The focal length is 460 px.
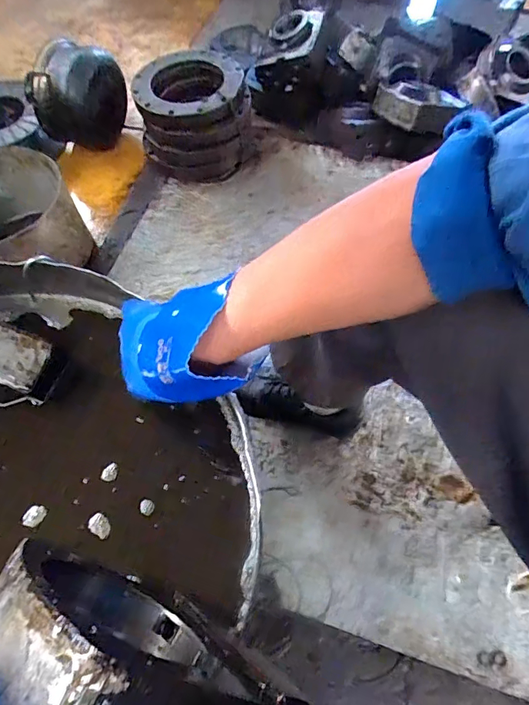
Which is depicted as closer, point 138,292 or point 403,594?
point 403,594

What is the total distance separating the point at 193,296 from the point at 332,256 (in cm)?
12.4

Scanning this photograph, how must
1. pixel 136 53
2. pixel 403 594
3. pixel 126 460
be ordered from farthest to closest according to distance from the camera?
pixel 136 53, pixel 403 594, pixel 126 460

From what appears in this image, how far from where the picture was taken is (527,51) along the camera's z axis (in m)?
1.319

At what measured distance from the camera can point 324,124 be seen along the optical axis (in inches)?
47.59

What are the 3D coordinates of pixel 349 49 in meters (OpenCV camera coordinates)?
(0.238, -0.850, 1.291)

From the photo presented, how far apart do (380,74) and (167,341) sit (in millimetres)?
1258

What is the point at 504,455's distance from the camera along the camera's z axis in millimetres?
396

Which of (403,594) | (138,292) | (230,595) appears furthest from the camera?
(138,292)

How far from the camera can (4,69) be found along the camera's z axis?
1431 mm

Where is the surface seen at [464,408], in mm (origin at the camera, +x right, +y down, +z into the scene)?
(173, 49, 398)

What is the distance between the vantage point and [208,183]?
1161mm

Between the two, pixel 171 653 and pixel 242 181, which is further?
pixel 242 181

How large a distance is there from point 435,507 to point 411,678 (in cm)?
25.2

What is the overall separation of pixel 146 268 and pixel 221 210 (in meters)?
0.241

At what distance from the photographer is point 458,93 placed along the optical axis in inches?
47.39

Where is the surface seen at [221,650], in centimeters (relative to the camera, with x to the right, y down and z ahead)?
(-3.1, 21.5, 33.2)

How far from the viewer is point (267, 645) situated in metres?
0.668

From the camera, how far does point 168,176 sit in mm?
1130

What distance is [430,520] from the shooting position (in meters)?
0.773

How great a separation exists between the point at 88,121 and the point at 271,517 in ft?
3.362

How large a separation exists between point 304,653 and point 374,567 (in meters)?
0.164

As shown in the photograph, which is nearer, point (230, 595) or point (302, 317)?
point (302, 317)
